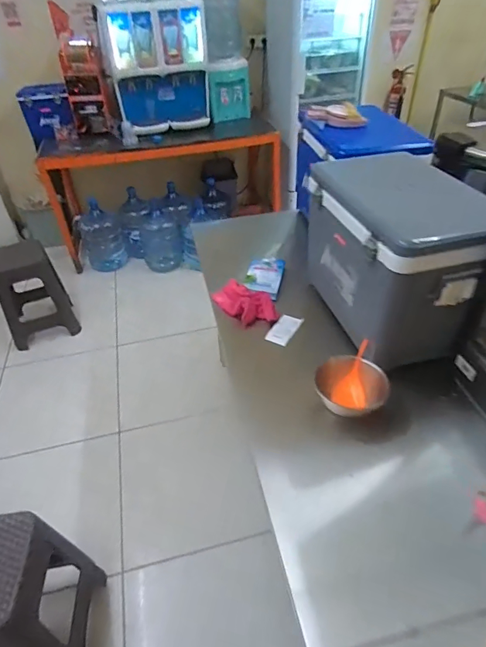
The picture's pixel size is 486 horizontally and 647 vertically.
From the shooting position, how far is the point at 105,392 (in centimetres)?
209.8

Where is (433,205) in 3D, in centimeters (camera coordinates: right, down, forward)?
(48.2, -29.9, 105.6)

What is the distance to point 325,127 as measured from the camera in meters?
1.495

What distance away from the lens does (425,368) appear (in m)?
1.053

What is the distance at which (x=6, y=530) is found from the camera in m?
1.056

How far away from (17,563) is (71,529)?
639 millimetres

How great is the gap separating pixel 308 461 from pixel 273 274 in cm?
62.0

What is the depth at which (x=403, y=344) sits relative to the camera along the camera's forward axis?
3.477 ft

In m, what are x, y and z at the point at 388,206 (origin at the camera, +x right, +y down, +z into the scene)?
(0.387, -0.310, 1.108)

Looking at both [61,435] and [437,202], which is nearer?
[437,202]

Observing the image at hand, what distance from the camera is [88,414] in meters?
2.020

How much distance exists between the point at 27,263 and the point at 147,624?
1841mm

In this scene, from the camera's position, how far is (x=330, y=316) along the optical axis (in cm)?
123.0

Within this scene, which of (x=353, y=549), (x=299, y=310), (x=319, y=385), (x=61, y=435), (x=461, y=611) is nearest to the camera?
(x=461, y=611)

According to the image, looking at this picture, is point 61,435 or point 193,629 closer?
point 193,629

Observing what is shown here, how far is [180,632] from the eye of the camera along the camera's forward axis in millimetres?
1347

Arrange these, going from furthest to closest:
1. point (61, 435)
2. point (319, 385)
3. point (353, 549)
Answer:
1. point (61, 435)
2. point (319, 385)
3. point (353, 549)

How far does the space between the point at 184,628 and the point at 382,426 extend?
943mm

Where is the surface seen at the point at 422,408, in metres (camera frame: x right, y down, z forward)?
(0.455, 0.216, 1.058)

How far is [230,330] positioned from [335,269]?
0.364 metres

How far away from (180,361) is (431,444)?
1381mm

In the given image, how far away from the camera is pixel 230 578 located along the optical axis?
4.592 ft

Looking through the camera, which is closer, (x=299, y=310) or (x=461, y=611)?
(x=461, y=611)
